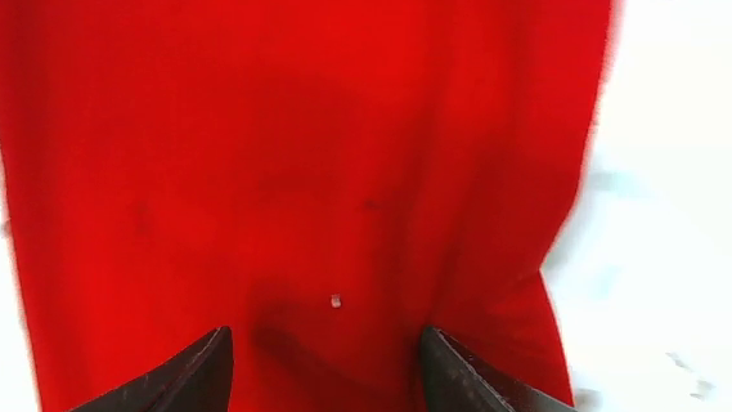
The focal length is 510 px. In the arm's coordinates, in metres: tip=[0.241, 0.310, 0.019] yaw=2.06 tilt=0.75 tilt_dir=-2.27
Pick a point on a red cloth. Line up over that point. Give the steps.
Red cloth: at (241, 144)
Going straight down, the gripper lands at: (331, 337)
Offset right in the picture ≈ -0.029 m
Offset up in the picture ≈ 0.057 m
Picture right, in the arm's axes = (cos(yaw), sin(yaw)) = (cos(2.06), sin(2.06)) = (-0.470, 0.883)
Picture up, in the arm's axes = (-sin(yaw), cos(yaw)) = (-0.883, -0.470)
Move = offset right * picture right + offset up * picture up = -0.029 * (-0.470, 0.883) + 0.057 * (-0.883, -0.470) = (-0.037, -0.052) m
Target = tip + move = (0.241, 0.310) + (-0.037, -0.052) = (0.204, 0.258) m
Length of the move = sqrt((-0.037)^2 + (-0.052)^2) = 0.064 m
Already lined up (within 0.02 m)? 0.064 >= 0.02, so no
